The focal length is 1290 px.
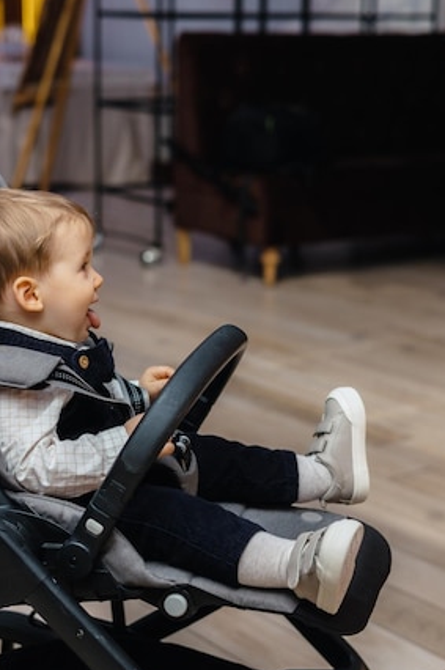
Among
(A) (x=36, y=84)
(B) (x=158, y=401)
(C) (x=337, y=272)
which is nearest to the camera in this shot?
(B) (x=158, y=401)

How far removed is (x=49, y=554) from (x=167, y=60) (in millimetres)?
6218

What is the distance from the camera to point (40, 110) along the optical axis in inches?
226

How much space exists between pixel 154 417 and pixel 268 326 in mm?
2885

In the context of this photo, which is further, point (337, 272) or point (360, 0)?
point (360, 0)

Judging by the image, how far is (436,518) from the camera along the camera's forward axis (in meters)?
2.55

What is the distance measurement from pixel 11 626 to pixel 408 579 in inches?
35.5

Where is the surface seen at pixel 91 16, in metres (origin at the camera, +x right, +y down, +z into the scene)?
(-0.95, -2.33, 9.35)

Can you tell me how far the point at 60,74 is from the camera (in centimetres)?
616

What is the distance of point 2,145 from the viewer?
250 inches

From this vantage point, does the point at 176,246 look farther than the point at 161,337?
Yes

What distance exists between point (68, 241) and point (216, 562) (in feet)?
1.31

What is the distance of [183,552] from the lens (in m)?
1.32

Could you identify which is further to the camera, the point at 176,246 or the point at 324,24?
the point at 324,24

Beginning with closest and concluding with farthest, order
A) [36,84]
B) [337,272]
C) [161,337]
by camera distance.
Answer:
[161,337]
[337,272]
[36,84]

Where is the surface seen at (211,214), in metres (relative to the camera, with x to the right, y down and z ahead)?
(-0.04, -0.46, 4.95)

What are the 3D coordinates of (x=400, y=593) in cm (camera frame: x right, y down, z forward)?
(30, 44, 223)

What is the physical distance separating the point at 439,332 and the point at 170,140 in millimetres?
1563

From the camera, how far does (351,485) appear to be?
153cm

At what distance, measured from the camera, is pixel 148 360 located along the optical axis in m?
3.59

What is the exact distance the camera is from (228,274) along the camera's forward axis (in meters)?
4.93

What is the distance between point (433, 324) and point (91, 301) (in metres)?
2.83

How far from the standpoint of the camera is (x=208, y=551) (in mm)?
1312
